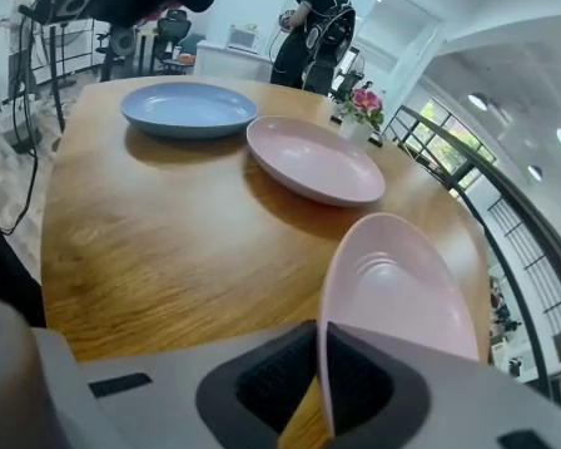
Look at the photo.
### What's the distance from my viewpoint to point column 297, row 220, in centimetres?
roughly 22.4 centimetres

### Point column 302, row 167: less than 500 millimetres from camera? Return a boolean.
true

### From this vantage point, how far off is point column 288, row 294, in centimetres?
roughly 16.0 centimetres

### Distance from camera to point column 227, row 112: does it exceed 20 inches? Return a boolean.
false

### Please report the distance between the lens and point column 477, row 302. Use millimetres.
roughly 211 millimetres

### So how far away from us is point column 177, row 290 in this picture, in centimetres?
roughly 14.0 centimetres

